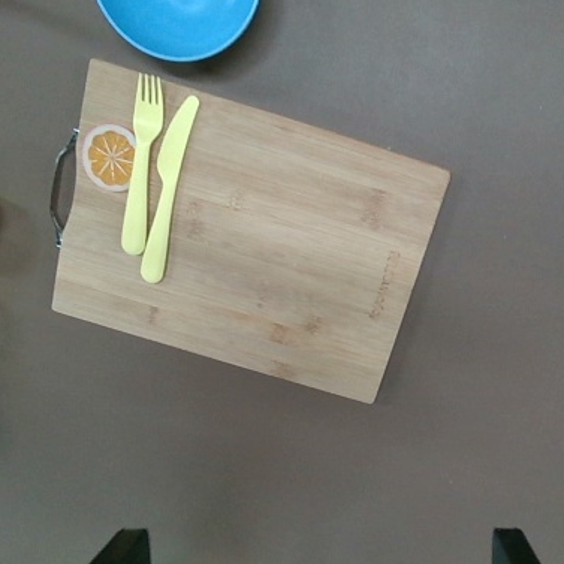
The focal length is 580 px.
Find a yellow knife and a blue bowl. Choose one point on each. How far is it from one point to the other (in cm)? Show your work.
Yellow knife: pixel (177, 136), depth ≈ 51.2 cm
Blue bowl: pixel (177, 8), depth ≈ 48.9 cm
Offset in the image plane ≈ 10.3 cm
Depth offset = 51.2 − 48.9 = 2.3 cm
Distance = √(offset in the image plane² + depth offset²) = √(10.3² + 2.3²) = 10.6 cm
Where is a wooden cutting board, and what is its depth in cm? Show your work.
Position in the image: (302, 225)
Edge pixels: (75, 185), (411, 287)
Size in pixels = √((411 − 75)² + (287 − 185)²) = 351 px
Physical size ≈ 32.4 cm
Depth = focal length × physical size / size in pixels = 580 × 32.4 / 351 = 53.5 cm
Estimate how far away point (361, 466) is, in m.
0.617
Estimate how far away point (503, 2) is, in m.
0.492
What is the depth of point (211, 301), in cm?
55.9
